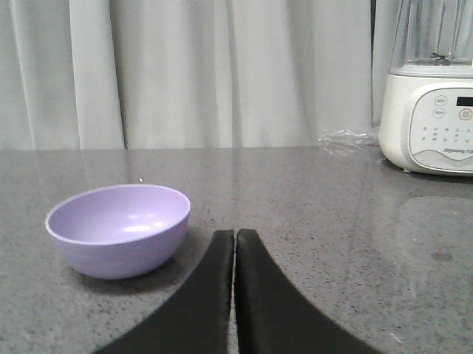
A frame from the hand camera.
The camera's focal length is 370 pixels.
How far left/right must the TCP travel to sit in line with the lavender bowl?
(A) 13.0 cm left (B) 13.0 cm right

A

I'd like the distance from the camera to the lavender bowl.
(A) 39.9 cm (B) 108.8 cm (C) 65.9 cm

A

